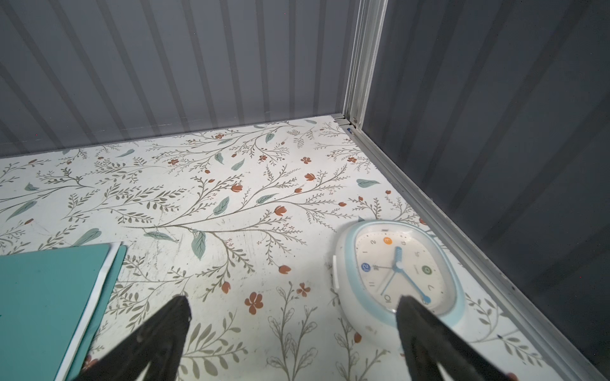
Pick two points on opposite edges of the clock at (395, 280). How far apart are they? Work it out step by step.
Actual span: about 9.6 cm
Edge pixels: (340, 303), (447, 259)
Span in pixels = sqrt((447 - 340)^2 + (303 - 259)^2) = 116 px
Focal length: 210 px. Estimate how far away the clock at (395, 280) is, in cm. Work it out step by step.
Distance = focal length * actual span / span in pixels = 210 * 9.6 / 116 = 17.4 cm
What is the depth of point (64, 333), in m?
0.173
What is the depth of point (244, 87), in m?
0.425
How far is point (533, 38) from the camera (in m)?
0.199
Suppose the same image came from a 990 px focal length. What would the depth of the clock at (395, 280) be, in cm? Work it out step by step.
Distance = focal length * actual span / span in pixels = 990 * 9.6 / 116 = 81.9 cm
